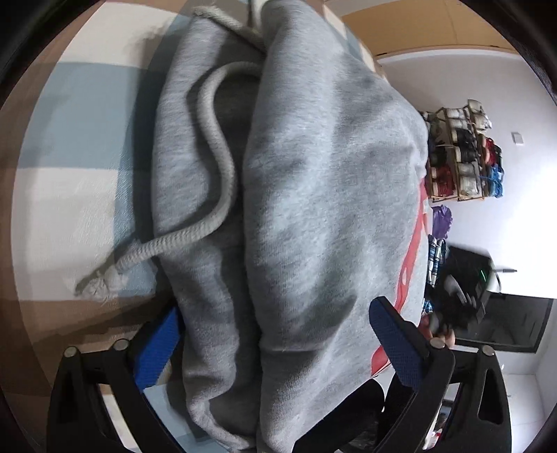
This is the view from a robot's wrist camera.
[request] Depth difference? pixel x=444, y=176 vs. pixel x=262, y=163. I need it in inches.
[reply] 37 inches
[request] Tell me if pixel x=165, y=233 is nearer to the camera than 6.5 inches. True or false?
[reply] true
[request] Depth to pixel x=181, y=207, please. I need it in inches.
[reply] 3 inches
